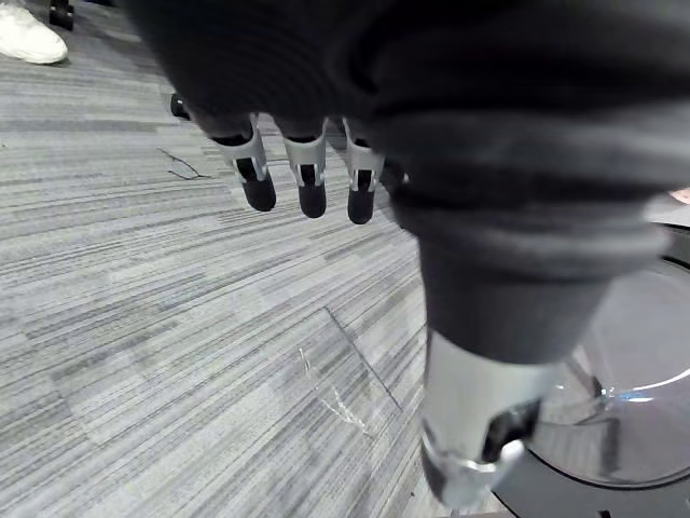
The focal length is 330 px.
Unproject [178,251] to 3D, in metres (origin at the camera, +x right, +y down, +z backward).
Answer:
(-0.322, -0.033, -0.603)

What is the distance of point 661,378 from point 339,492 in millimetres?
473

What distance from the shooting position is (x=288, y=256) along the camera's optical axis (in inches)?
30.03

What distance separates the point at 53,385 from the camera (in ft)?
1.320

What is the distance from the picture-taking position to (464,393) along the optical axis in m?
0.090

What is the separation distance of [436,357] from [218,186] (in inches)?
30.50

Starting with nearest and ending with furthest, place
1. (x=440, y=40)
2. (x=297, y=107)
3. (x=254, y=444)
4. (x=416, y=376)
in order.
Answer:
(x=440, y=40) < (x=297, y=107) < (x=254, y=444) < (x=416, y=376)

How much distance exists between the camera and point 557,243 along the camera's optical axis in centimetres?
5.4

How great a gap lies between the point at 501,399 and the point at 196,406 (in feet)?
1.666

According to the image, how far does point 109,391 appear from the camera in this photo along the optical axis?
0.432 metres

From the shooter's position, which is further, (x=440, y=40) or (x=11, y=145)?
(x=11, y=145)

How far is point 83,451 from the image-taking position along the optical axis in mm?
386

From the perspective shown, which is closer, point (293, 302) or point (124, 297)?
point (124, 297)

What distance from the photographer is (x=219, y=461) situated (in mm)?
462

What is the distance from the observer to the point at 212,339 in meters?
0.550

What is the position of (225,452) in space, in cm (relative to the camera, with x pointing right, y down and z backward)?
(-18.3, 26.4, -47.2)

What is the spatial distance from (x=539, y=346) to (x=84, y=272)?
61.5cm

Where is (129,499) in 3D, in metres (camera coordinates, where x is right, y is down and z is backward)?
(-0.266, 0.273, -0.388)

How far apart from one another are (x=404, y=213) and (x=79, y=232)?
25.15 inches

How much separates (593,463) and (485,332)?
1.183 feet

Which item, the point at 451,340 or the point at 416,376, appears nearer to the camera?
the point at 451,340

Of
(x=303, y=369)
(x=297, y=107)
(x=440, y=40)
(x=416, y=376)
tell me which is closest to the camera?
(x=440, y=40)

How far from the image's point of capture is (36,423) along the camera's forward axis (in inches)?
14.74
